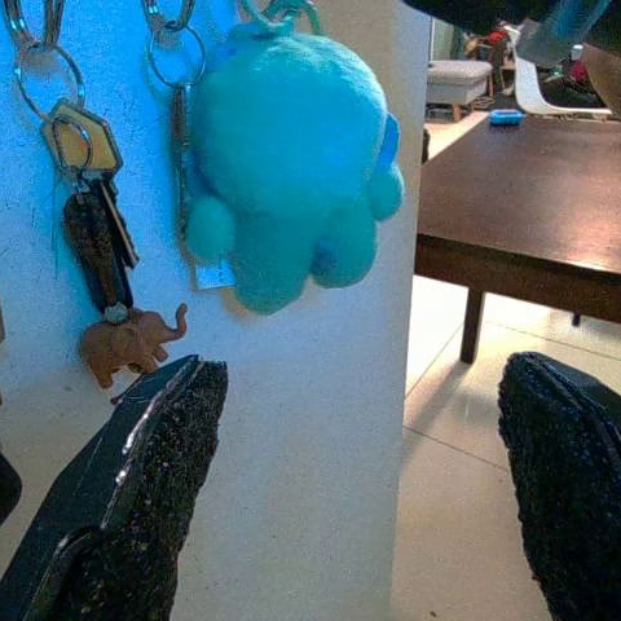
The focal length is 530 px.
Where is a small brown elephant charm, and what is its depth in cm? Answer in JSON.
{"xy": [132, 342], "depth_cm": 15.9}
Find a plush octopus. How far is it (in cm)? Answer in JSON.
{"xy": [287, 170], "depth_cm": 16.8}
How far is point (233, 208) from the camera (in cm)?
17.7
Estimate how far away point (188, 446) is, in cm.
9.2
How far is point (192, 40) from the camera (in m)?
0.160
